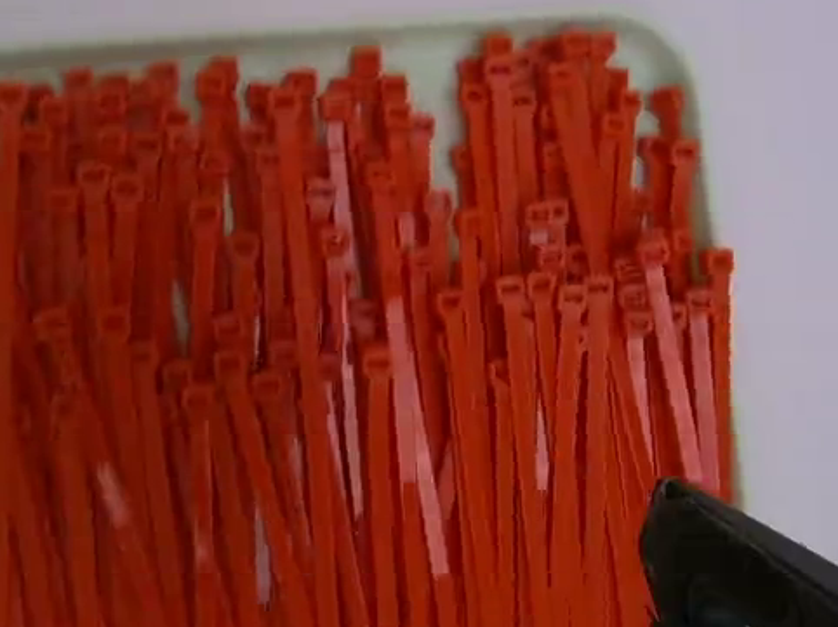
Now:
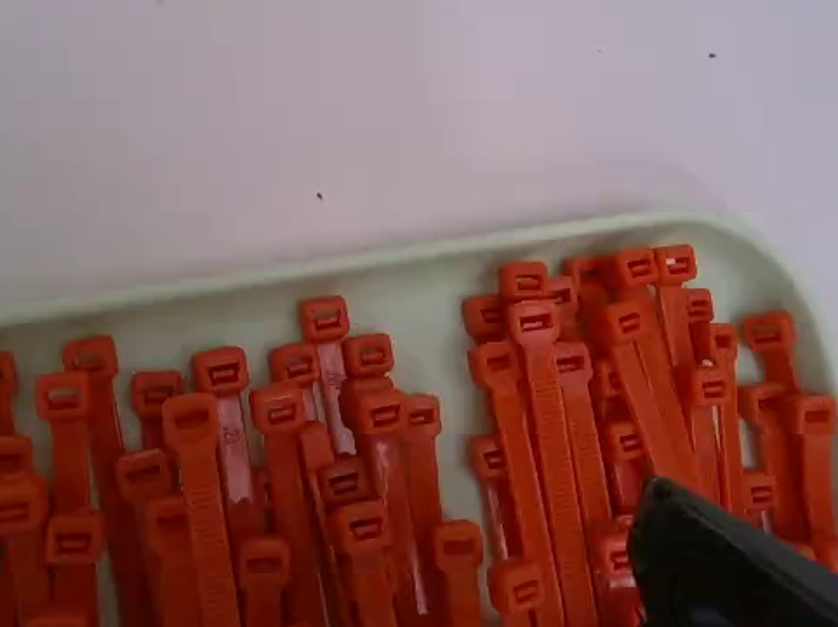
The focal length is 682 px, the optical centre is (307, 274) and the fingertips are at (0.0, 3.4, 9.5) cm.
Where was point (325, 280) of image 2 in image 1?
[369, 35]
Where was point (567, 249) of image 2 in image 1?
[531, 30]
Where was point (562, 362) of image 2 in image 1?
[515, 99]
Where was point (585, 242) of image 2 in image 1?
[543, 26]
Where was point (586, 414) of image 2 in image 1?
[528, 133]
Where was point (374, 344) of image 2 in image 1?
[397, 79]
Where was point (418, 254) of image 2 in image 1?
[428, 23]
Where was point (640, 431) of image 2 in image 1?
[562, 147]
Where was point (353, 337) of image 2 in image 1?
[384, 74]
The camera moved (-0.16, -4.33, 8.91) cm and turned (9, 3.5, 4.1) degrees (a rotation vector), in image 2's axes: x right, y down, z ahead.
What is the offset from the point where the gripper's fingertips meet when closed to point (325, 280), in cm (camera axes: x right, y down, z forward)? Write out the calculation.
In image 1: (369, 35)
Lens distortion: small
Corrected for the turn = (369, 35) rotated by (-9, -3.5, -4.1) degrees = (313, 148)
Disparity in y = 148 - 280 = -132 px
Pixels from centre = 148 - 274 = -126 px
Depth = (focal length * move down - pixels from centre * move ahead) / disparity = (682 * (-4.33) - (-126) * 8.91) / (-132) = (-2953.06 - (-1122.66)) / (-132) = -1830.4 / (-132) = 13.9 cm
Right of the camera = (x - centre x) * depth / focal length = (325 - 307) * 13.9 / 682 = 0.4 cm
Down from the camera = (y - centre y) * depth / focal length = (280 - 274) * 13.9 / 682 = 0.1 cm
Offset = (right, down, depth) - fingertips = (0.4, 0.1, 13.9) - (0.0, 3.4, 9.5) = (0.4, -3.3, 4.4) cm
If I closed now, would that point be between the fingertips? no
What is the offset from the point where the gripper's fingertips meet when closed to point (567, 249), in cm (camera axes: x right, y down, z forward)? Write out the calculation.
In image 1: (531, 30)
Lens distortion: small
Corrected for the turn = (531, 30) rotated by (-9, -3.5, -4.1) degrees = (464, 135)
Disparity in y = 135 - 249 = -114 px
Pixels from centre = 135 - 274 = -139 px
Depth = (focal length * move down - pixels from centre * move ahead) / disparity = (682 * (-4.33) - (-139) * 8.91) / (-114) = (-2953.06 - (-1238.49)) / (-114) = -1714.57 / (-114) = 15.0 cm
Right of the camera = (x - centre x) * depth / focal length = (567 - 307) * 15.0 / 682 = 5.7 cm
Down from the camera = (y - centre y) * depth / focal length = (249 - 274) * 15.0 / 682 = -0.5 cm
Offset = (right, down, depth) - fingertips = (5.7, -0.5, 15.0) - (0.0, 3.4, 9.5) = (5.7, -3.9, 5.5) cm
If I closed now, would that point be between the fingertips? no
